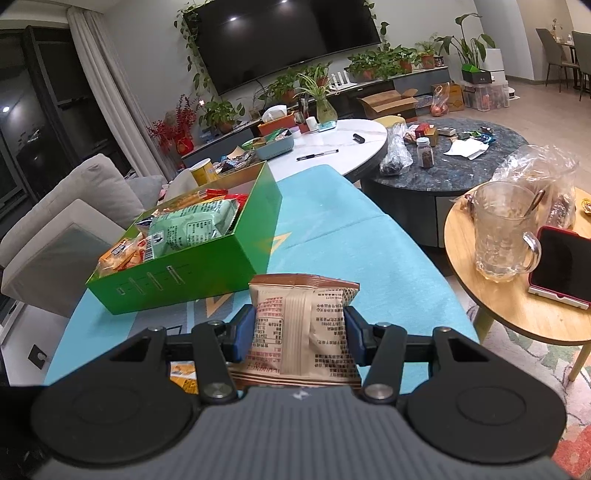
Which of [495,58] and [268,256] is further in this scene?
[495,58]

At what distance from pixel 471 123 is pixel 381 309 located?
1.00 meters

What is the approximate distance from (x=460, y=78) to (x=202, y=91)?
237.1 centimetres

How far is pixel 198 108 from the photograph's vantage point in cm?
199.6

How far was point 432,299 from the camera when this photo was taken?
0.605ft

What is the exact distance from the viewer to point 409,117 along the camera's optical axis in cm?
181.4

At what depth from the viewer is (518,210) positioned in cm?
23.3

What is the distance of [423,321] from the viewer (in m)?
0.17

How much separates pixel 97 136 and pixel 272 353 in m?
2.36

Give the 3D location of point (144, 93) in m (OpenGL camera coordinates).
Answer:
(-1.359, 1.347, -1.872)

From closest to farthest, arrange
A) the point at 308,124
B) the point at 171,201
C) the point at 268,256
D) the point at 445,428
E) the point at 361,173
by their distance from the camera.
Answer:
1. the point at 445,428
2. the point at 268,256
3. the point at 171,201
4. the point at 361,173
5. the point at 308,124

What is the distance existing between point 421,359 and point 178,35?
2617 millimetres

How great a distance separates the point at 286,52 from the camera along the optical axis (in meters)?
1.86

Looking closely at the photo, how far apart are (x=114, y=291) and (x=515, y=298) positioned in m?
0.48

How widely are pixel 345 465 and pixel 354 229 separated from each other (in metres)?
0.26

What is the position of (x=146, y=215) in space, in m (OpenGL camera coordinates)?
(-0.279, 0.056, -0.445)

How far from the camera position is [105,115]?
159.1 cm

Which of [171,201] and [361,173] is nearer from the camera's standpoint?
[171,201]

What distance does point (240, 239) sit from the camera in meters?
0.24

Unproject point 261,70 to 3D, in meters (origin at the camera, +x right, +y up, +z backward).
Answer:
(-0.310, 1.455, -1.931)

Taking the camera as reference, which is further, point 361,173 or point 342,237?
point 361,173

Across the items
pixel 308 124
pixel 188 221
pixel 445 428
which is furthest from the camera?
pixel 308 124

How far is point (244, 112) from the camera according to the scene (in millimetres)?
2070
